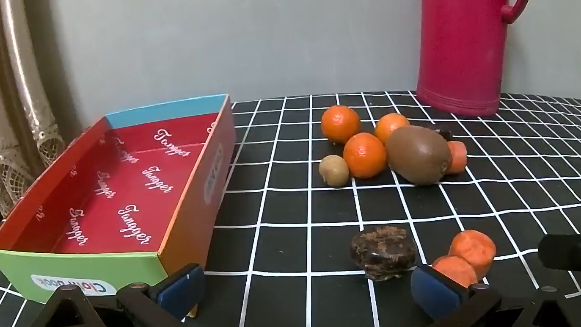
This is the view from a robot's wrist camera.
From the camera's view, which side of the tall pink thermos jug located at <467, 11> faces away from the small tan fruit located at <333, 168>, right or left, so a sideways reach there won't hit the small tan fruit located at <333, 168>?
right
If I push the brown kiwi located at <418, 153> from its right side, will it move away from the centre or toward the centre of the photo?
toward the centre
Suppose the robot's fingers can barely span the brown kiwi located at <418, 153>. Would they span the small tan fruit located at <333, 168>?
yes
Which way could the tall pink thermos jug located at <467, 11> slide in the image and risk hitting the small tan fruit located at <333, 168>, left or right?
left
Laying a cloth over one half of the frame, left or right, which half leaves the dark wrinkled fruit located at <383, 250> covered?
right
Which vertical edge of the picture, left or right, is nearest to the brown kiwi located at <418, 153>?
right
